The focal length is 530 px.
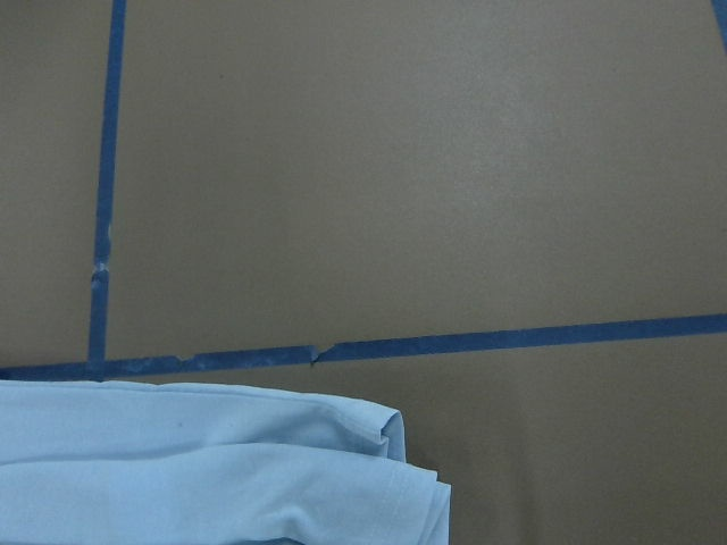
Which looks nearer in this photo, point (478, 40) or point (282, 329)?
point (282, 329)

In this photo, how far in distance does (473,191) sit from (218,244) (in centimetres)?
15.6

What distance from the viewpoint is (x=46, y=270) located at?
31.8cm

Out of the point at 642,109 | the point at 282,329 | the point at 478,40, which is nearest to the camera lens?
the point at 282,329

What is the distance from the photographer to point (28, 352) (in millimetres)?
305

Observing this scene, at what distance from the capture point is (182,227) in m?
0.320

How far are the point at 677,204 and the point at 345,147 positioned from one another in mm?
198

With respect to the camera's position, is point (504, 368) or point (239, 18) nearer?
point (504, 368)

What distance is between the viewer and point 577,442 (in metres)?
0.273

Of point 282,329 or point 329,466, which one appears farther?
point 282,329

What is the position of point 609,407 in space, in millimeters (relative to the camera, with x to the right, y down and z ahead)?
(129, 72, 276)

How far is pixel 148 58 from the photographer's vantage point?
0.356m

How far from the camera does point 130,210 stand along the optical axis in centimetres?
32.6

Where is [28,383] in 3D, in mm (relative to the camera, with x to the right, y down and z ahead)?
(-190, 64, 296)

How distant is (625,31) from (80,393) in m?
0.397

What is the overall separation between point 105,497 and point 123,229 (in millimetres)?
153

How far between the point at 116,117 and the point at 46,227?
0.084 metres

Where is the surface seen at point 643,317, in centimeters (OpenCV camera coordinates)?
(15.2, 2.6, 28.7)

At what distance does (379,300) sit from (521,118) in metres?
0.144

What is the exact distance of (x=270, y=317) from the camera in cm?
30.1

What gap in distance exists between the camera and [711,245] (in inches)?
11.62

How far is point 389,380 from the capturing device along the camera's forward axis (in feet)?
0.942

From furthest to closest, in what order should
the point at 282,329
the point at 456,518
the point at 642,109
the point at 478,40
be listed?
the point at 478,40 → the point at 642,109 → the point at 282,329 → the point at 456,518
